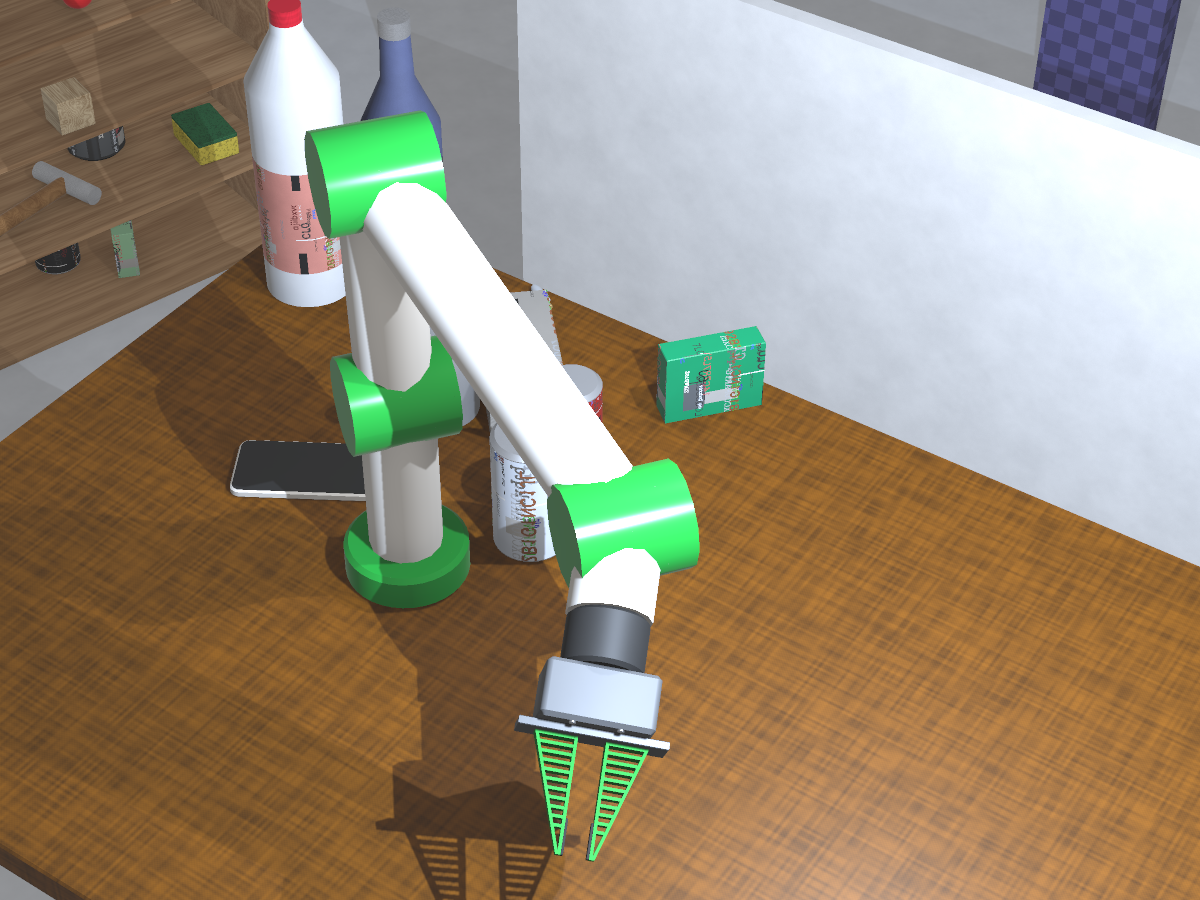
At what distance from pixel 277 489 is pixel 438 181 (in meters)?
0.441

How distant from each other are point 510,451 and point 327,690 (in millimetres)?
246

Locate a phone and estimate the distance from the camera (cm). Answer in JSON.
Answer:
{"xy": [297, 471], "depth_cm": 204.7}

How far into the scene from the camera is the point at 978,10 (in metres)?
3.943

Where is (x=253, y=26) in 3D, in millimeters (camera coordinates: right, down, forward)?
(-487, -595, 3227)

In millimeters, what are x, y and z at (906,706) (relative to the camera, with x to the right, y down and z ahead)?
(247, 207, 1852)

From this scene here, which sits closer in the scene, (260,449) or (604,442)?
(604,442)

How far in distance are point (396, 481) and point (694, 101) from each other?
0.804 m

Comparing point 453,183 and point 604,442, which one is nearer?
point 604,442

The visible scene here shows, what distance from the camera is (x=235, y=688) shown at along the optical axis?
1.863 m

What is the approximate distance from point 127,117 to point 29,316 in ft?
1.165

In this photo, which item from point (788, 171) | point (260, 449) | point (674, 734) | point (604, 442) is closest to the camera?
point (604, 442)

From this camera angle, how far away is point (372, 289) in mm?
1744

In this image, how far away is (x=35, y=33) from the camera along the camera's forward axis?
2.995m

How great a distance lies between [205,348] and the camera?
2.189 m

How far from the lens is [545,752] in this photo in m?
1.575

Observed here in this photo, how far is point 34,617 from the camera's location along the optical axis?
1922 millimetres

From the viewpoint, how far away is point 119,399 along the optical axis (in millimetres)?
2133
